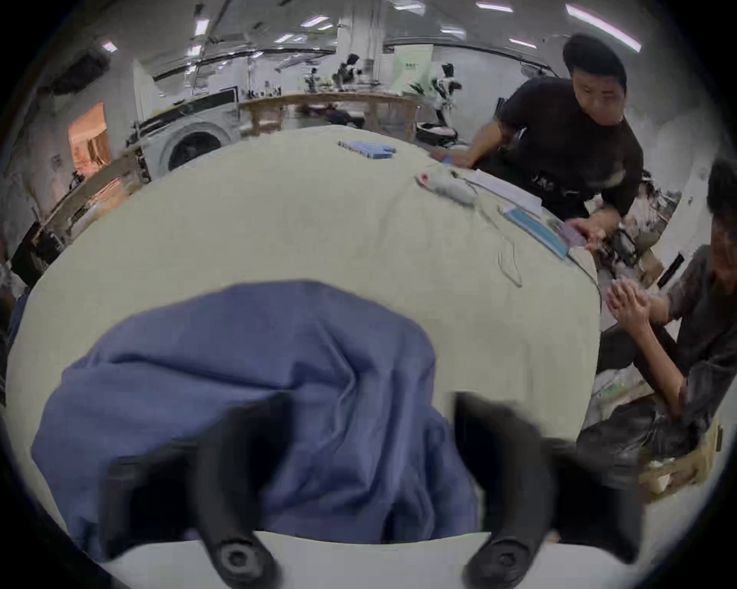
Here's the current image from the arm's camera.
What's the distance to the point at (377,401) from the camera position? Report lengths in millimeters.
104

What's the distance to the point at (351,268) from the camera position? Report lengths in millimeters.
220

What's the distance to the point at (429,304) from the camera position? Report lengths in millimeters.
200

What's the distance to the point at (534,373) from the camera position? Report lengths in millimeters.
160

What's the distance to the point at (287,382) from the camera position? Report lengths in millimeters.
104

What's the distance to the point at (413,222) from the camera position? Report lengths in millimeters.
288

